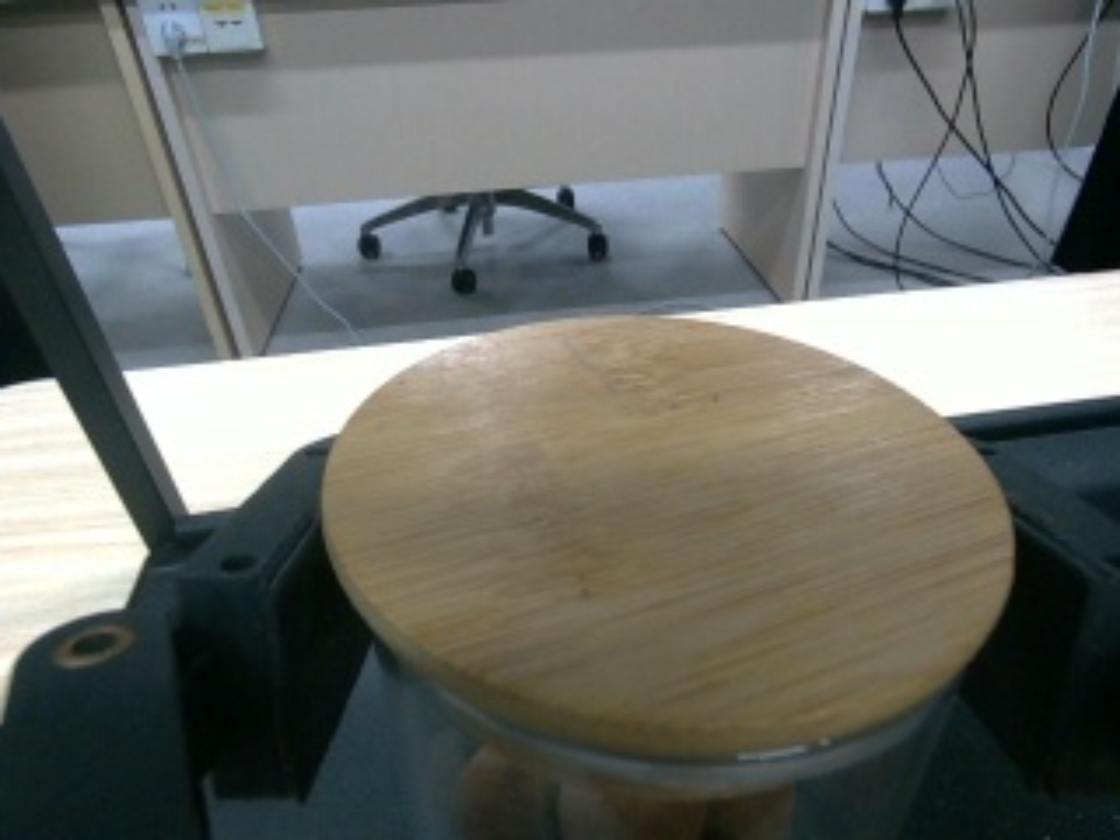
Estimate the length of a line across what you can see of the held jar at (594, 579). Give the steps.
Real size ≈ 4.9 cm
Opposite edges: (341, 579), (1009, 579)
Size in pixels = 1009 - 341 = 668 px
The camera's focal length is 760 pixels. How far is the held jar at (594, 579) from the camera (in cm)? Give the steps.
Distance from the camera = focal length × real size / size in pixels = 760 × 4.9 / 668 = 5.6 cm
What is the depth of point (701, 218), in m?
2.234
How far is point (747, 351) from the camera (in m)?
0.083
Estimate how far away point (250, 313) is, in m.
1.583
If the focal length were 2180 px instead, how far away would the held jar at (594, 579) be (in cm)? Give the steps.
Distance from the camera = focal length × real size / size in pixels = 2180 × 4.9 / 668 = 16.0 cm
